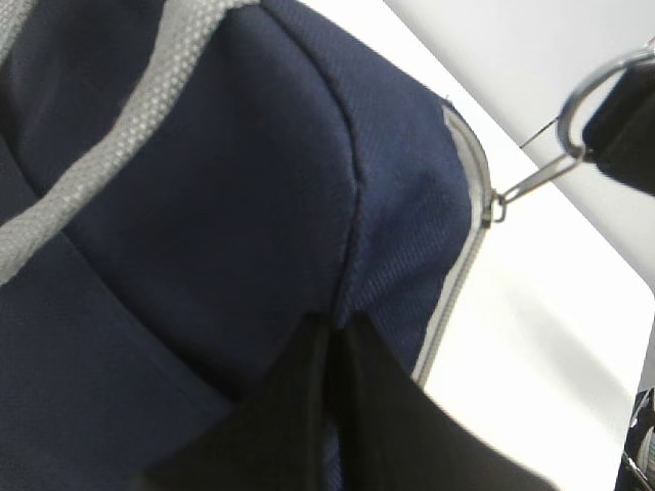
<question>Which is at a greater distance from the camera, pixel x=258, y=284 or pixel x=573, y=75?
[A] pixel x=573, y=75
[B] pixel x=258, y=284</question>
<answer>[A]</answer>
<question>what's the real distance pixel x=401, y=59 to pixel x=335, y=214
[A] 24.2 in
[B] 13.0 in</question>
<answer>[A]</answer>
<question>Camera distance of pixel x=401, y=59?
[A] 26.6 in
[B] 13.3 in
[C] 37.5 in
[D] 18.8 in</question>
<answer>[A]</answer>
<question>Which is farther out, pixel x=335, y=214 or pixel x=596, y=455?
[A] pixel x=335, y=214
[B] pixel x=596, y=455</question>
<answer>[B]</answer>
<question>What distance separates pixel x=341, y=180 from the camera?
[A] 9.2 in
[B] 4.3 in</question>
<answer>[B]</answer>
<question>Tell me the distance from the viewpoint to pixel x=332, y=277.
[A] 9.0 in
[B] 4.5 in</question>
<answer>[B]</answer>
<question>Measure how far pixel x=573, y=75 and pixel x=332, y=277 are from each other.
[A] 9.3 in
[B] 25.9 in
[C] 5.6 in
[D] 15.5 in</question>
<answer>[B]</answer>
